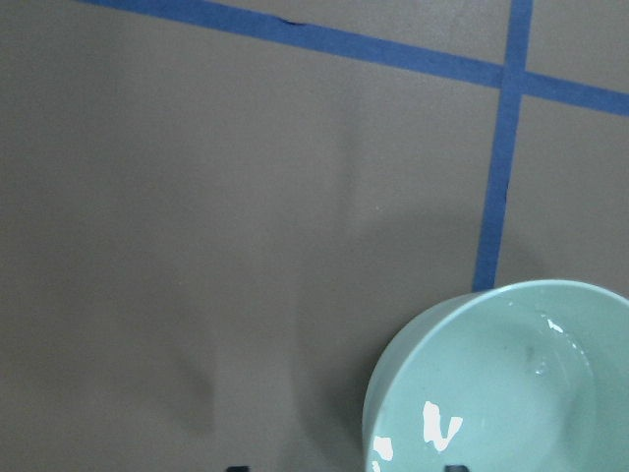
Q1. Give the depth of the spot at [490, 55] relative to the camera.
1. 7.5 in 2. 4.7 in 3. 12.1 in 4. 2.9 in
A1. 1

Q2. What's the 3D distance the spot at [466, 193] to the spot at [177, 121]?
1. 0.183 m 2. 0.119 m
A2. 2

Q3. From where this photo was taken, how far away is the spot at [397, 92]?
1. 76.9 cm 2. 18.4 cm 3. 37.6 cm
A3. 2

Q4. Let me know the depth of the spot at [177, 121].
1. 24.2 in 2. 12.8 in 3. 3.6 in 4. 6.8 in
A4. 4

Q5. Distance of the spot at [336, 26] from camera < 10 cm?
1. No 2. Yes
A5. 1

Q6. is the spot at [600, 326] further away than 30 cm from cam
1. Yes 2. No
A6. 2

